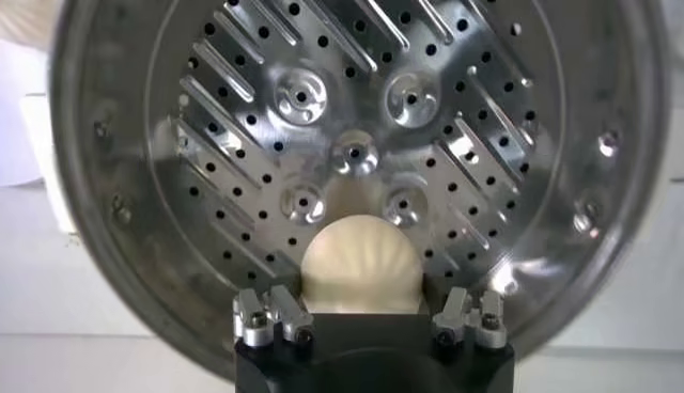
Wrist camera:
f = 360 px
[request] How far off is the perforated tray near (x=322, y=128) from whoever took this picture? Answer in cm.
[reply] 24.5 cm
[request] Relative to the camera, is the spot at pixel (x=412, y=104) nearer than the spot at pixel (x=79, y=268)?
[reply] yes
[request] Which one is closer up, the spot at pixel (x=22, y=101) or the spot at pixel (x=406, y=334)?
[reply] the spot at pixel (x=406, y=334)
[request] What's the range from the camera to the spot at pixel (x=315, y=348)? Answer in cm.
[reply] 14.3 cm
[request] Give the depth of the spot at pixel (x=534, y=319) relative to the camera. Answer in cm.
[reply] 21.0 cm
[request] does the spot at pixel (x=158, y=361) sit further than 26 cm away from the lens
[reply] yes
